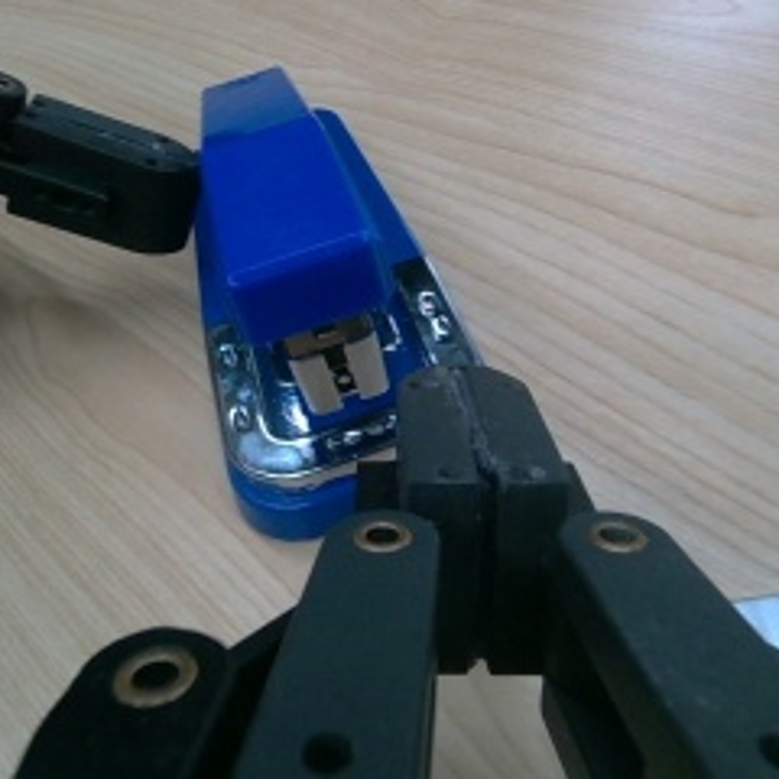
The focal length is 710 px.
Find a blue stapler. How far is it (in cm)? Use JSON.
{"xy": [329, 316], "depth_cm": 10.6}
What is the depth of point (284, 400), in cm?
14.3
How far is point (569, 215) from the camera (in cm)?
18.4
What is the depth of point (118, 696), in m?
0.055
